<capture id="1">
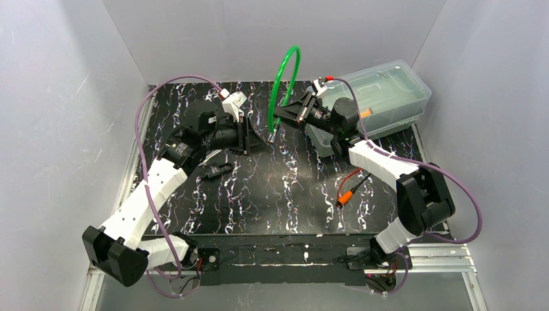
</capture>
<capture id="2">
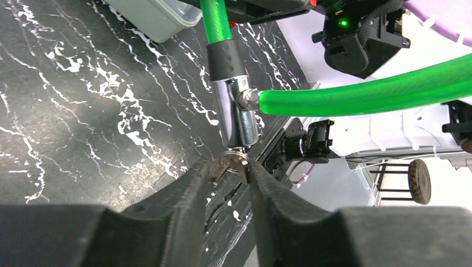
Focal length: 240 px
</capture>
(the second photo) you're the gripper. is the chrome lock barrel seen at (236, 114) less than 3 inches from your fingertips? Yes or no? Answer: Yes.
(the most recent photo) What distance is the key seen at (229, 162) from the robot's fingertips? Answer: From the end effector fingertips to the key seen at (229, 162) it is 0.3 inches.
